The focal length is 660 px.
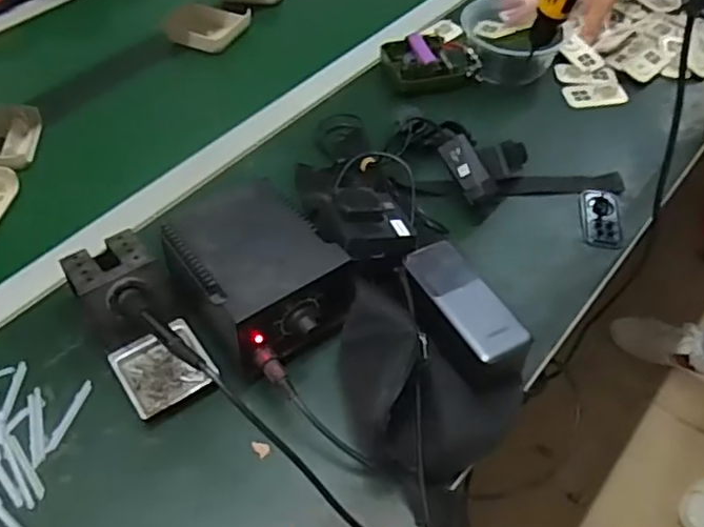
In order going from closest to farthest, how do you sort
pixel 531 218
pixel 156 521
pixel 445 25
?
1. pixel 156 521
2. pixel 531 218
3. pixel 445 25

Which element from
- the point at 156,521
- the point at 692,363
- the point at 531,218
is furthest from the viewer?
the point at 692,363

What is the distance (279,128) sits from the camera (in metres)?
0.79

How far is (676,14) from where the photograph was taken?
97.0cm

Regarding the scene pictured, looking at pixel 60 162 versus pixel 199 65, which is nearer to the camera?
pixel 60 162

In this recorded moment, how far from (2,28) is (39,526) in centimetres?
83.3

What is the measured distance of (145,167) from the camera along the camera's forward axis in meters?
0.83

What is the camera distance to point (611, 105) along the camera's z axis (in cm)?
84.8

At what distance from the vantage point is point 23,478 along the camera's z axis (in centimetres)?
50.4

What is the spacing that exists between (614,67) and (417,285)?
0.52 m

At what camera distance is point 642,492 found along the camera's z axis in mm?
1283

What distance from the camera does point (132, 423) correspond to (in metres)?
0.54

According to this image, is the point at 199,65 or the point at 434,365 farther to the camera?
the point at 199,65

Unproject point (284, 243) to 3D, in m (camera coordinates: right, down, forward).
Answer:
(-0.057, -0.017, 0.549)

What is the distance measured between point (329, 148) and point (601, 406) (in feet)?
2.92

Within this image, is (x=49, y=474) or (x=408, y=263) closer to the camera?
(x=49, y=474)

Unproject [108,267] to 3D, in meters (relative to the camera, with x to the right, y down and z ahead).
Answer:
(-0.206, 0.004, 0.551)

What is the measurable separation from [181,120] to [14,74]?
1.317 ft

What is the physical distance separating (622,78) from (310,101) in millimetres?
412

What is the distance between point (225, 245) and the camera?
54.8 cm

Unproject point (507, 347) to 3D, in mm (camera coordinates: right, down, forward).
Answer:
(127, 69, 541)

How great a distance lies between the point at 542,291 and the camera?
2.087 feet

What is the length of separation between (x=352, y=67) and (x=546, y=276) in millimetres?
388
